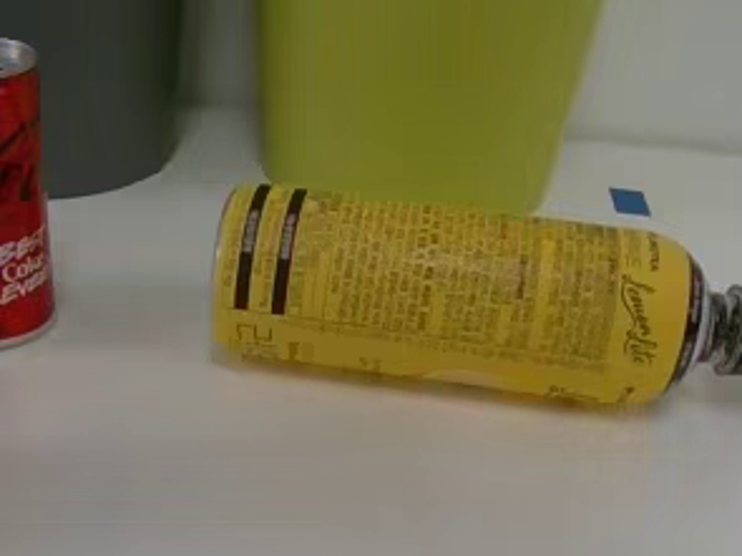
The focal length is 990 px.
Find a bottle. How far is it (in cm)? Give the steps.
Position in the image: (602, 315)
Opposite edges: (498, 388), (518, 221)
Apparent size = sqrt((518 - 498)**2 + (388 - 221)**2) = 168 px
Real size ~ 5.9 cm
Distance from the camera = focal length * real size / apparent size = 990 * 5.9 / 168 = 34.8 cm
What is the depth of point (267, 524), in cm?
30.0
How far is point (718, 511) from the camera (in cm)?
31.7
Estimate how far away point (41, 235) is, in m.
0.368
